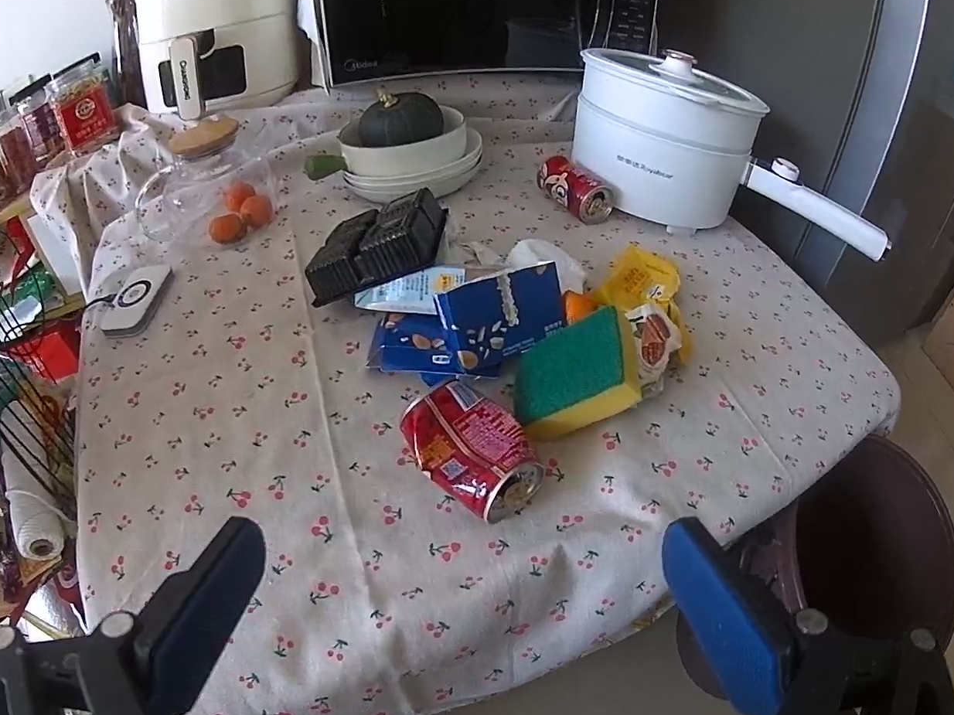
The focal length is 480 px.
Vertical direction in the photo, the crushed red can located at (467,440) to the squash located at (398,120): up.
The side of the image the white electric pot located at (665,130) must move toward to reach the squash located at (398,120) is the left.
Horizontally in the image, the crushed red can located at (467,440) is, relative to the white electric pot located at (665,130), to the left.
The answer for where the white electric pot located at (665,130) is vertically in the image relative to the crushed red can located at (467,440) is up.
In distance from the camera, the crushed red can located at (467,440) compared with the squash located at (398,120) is closer.
